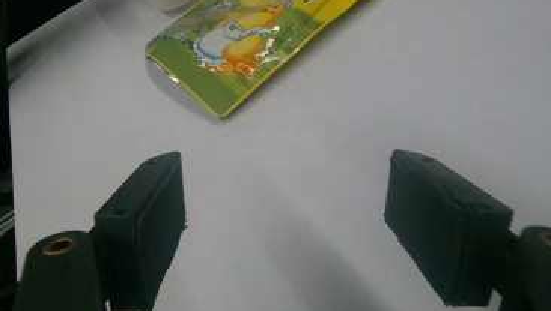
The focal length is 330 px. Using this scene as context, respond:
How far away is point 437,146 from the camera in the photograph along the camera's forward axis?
164mm

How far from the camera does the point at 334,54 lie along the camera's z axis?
0.22 meters

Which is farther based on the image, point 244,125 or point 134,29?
point 134,29

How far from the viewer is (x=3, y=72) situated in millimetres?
355

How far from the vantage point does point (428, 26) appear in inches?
8.47

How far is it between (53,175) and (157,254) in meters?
0.21

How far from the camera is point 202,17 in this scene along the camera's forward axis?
0.28 metres

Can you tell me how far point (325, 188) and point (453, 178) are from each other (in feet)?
0.29

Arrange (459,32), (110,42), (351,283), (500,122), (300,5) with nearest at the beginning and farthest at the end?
(351,283)
(500,122)
(459,32)
(300,5)
(110,42)

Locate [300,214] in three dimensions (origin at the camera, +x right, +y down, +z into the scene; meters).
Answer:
(0.012, 0.029, 0.163)

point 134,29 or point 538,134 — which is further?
point 134,29

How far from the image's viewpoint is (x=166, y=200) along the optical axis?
0.08 m

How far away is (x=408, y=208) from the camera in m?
0.09

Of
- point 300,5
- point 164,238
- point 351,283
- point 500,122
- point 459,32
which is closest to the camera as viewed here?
point 164,238

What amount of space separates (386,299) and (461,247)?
73mm

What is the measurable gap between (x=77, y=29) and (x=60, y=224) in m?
0.29

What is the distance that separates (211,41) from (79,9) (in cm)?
30.9

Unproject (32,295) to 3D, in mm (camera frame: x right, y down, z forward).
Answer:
(-39, 23, 51)

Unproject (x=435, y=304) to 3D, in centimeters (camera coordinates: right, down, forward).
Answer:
(6.0, 5.6, 12.7)

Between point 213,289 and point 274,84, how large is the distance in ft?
0.44

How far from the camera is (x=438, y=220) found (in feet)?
0.25

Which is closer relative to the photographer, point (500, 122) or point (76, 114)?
point (500, 122)

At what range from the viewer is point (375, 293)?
0.13 metres
